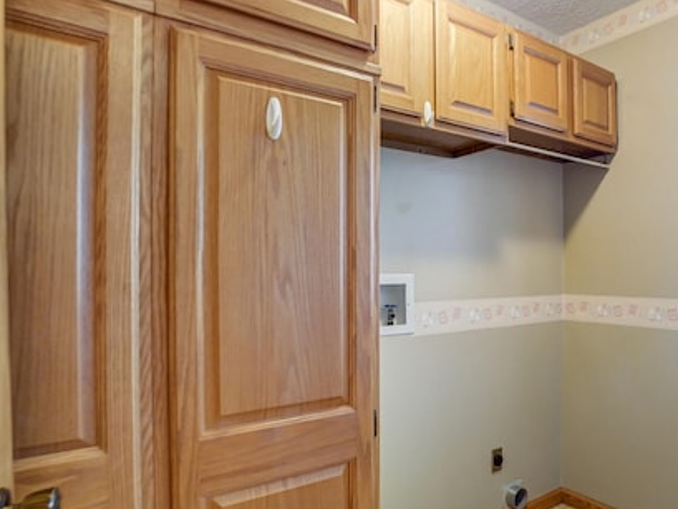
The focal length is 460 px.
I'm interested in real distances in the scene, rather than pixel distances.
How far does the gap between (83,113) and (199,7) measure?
295 mm

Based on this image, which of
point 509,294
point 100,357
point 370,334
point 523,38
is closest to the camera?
point 100,357

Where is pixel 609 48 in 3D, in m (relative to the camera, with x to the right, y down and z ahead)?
(1.39, -1.06, 2.17)

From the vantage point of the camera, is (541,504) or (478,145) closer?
(478,145)

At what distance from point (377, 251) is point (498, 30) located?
1213 mm

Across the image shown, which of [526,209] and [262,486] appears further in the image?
[526,209]

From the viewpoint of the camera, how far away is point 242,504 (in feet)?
3.10

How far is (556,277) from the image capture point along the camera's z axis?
2.37 metres

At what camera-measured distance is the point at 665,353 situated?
1.92 m

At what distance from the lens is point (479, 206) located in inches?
84.1

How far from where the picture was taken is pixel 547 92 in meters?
1.88

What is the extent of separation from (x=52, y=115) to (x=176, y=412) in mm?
539

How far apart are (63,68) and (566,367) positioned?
2.47m

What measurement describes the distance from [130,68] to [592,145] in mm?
1966

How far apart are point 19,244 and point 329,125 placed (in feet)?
1.92

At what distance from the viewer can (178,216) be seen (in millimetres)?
895

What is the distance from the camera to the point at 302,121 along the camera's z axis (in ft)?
3.29

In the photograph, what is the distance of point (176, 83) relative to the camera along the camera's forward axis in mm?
898

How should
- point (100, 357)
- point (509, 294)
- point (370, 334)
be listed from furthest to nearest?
point (509, 294)
point (370, 334)
point (100, 357)

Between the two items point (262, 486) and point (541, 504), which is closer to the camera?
point (262, 486)

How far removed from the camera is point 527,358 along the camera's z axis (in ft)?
7.44

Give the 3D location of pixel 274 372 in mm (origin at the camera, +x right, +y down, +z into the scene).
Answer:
(-124, 240, 974)

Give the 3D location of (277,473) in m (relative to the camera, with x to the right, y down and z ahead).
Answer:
(-0.12, 0.45, 0.98)
